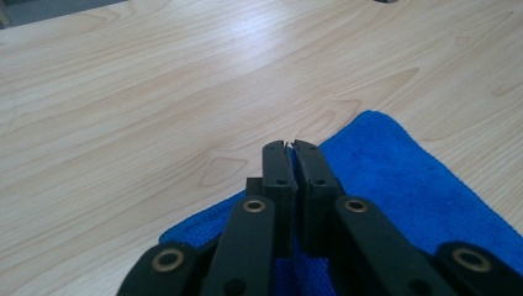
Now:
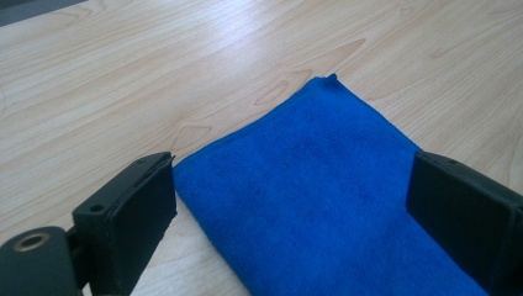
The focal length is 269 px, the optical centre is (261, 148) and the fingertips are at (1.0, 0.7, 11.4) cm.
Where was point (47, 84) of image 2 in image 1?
[64, 94]
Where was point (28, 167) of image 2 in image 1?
[32, 194]
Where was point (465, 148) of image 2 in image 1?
out of view
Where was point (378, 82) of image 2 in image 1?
[435, 119]
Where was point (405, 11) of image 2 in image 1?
[460, 40]
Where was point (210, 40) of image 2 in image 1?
[247, 56]
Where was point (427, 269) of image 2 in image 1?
out of view
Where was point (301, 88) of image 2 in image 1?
[351, 121]
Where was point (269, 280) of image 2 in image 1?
out of view
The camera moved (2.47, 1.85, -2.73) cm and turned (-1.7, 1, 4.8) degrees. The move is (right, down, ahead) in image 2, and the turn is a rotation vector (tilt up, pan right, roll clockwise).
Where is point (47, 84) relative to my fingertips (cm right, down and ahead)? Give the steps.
Match in image 1: (64, 94)
Lens distortion: small
With the camera's turn undone = (64, 94) rotated by (1.7, -1, -4.8) degrees = (51, 102)
Parallax in y = 102 - 84 = 18 px
Pixels from centre = 102 - 148 = -46 px
Depth = (focal length * move down - pixels from centre * move ahead) / parallax = (269 * 1.85 - (-46) * (-2.73)) / 18 = (497.65 - 125.58) / 18 = 372.07 / 18 = 20.7 cm
Right of the camera: about -16.7 cm
Down from the camera: about -5.0 cm
From the fingertips = (right, down, depth) - fingertips = (-16.7, -5.0, 20.7) - (1.0, 0.7, 11.4) = (-17.7, -5.7, 9.3) cm
Between the fingers? no
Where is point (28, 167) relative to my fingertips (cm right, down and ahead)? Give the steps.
Match in image 1: (32, 194)
Lens distortion: small
With the camera's turn undone = (32, 194) rotated by (1.7, -1, -4.8) degrees = (30, 206)
Parallax in y = 206 - 167 = 39 px
Pixels from centre = 206 - 148 = 58 px
Depth = (focal length * move down - pixels from centre * move ahead) / parallax = (269 * 1.85 - 58 * (-2.73)) / 39 = (497.65 - (-158.34)) / 39 = 655.99 / 39 = 16.8 cm
Right of the camera = (x - centre x) * depth / focal length = (28 - 261) * 16.8 / 269 = -14.6 cm
Down from the camera = (y - centre y) * depth / focal length = (167 - 148) * 16.8 / 269 = 1.2 cm
From the fingertips = (right, down, depth) - fingertips = (-14.6, 1.2, 16.8) - (1.0, 0.7, 11.4) = (-15.6, 0.5, 5.4) cm
Between the fingers? no
